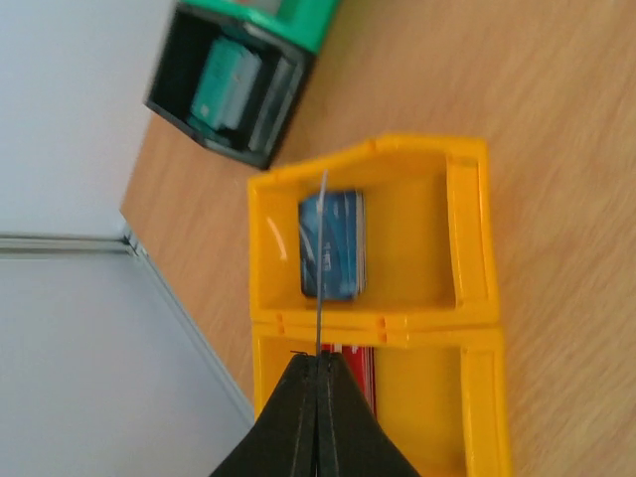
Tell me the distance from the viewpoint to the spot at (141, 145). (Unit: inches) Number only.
23.4
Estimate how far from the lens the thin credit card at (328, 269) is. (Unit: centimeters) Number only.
32.5
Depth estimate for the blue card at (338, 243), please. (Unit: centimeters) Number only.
32.0
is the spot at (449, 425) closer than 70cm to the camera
yes
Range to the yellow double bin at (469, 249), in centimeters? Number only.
24.1
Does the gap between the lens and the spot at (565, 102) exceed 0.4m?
no
